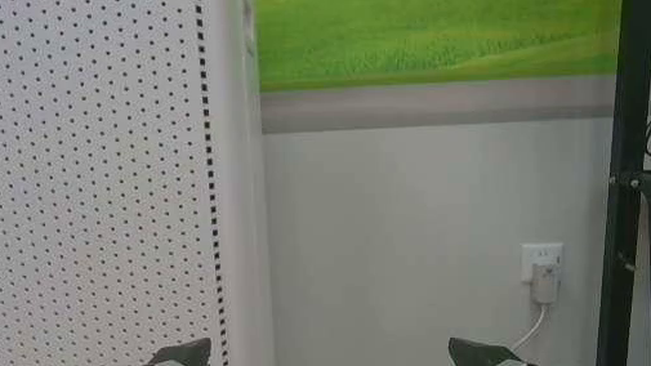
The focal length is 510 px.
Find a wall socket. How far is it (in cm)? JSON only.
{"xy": [533, 253], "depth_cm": 106.2}
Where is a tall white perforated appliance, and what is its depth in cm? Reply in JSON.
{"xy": [77, 210], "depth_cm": 59.8}
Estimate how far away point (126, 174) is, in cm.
58.7
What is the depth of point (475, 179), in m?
1.047
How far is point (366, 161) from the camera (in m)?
1.052
